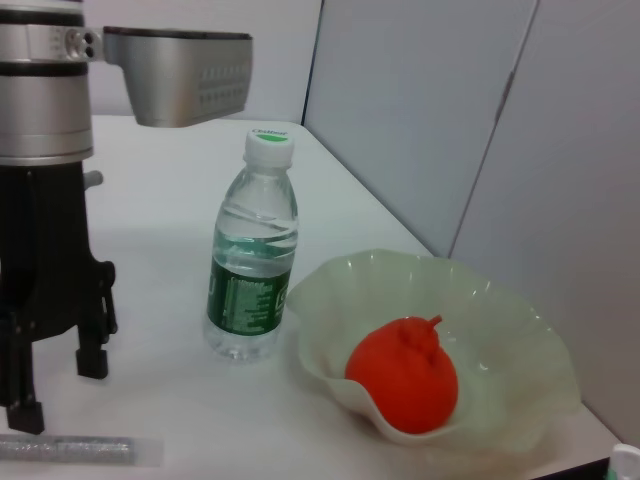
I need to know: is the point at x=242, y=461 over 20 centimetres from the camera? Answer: yep
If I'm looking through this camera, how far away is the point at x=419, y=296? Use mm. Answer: around 540 millimetres
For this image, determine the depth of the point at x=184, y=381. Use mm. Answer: around 441 millimetres
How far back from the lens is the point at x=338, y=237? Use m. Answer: around 0.669 metres
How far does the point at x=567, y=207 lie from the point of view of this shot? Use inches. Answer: around 20.0 inches
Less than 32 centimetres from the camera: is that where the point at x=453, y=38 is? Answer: nope
